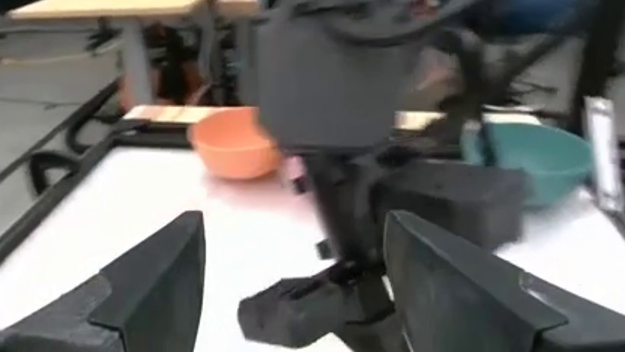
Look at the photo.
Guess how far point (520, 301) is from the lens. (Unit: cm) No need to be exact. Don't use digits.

seven centimetres

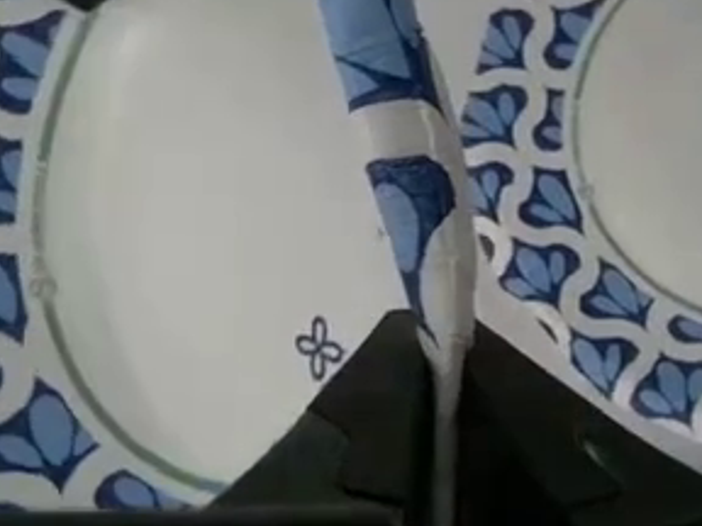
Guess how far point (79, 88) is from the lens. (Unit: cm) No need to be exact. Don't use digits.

eighteen centimetres

